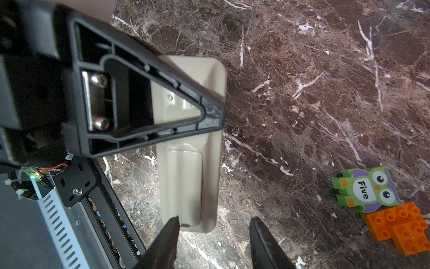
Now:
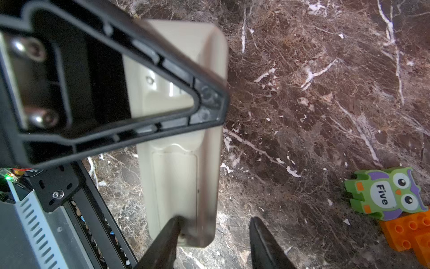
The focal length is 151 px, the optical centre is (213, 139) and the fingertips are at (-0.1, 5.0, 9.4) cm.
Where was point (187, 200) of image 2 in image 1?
[194, 191]
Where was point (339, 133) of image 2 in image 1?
[326, 136]
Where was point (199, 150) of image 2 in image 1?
[204, 149]
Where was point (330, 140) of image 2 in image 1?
[318, 143]
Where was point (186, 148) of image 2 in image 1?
[194, 147]
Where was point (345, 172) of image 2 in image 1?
[332, 171]
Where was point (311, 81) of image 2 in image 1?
[301, 91]
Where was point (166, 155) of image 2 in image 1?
[179, 153]
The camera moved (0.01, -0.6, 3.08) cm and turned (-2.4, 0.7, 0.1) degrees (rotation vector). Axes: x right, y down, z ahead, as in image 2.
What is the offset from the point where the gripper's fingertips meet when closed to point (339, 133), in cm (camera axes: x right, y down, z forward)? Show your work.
Match in image 1: (326, 136)
Lens distortion: small
Corrected for the turn = (326, 136) rotated by (2.4, -0.7, -0.1) degrees = (323, 130)
Disparity in x = 323 − 339 = -16 px
Pixels from centre = 323 − 213 = 110 px
Depth = (focal length × move right − pixels from centre × move ahead) ÷ disparity = (151 × 0.01 − 110 × 3.08) ÷ (-16) = (1.51 − 338.8) ÷ (-16) = -337.29 ÷ (-16) = 21.1 cm
Right of the camera = (x − centre x) × depth ÷ focal length = (339 − 213) × 21.1 ÷ 151 = 17.6 cm
Down from the camera = (y − centre y) × depth ÷ focal length = (133 − 139) × 21.1 ÷ 151 = -0.8 cm
From the fingertips = (right, down, depth) − fingertips = (17.6, -0.8, 21.1) − (-0.1, 5.0, 9.4) = (17.7, -5.8, 11.7) cm
Is that point where the fingertips would close? no
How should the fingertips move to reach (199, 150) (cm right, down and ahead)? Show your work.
Match in image 1: (204, 149)
Lens distortion: small
Corrected for the turn = (204, 149) rotated by (2.4, -0.7, -0.1) degrees = (202, 143)
Disparity in y = 143 − 150 = -7 px, too small to triangulate
Depth by eye ≈ 7.8 cm
Right of the camera = (x − centre x) × depth ÷ focal length = (199 − 213) × 7.8 ÷ 151 = -0.7 cm
Down from the camera = (y − centre y) × depth ÷ focal length = (150 − 139) × 7.8 ÷ 151 = 0.6 cm
From the fingertips = (right, down, depth) − fingertips = (-0.7, 0.6, 7.8) − (-0.1, 5.0, 9.4) = (-0.6, -4.4, -1.6) cm
Is that point where the fingertips would close? no
